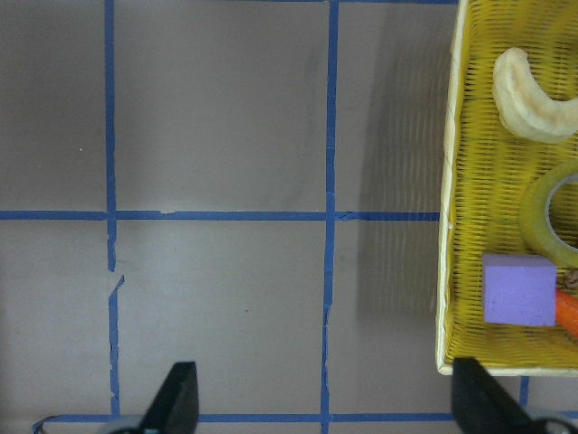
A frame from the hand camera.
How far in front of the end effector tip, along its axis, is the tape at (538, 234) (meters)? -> 0.264 m or so.
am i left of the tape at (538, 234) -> Yes.
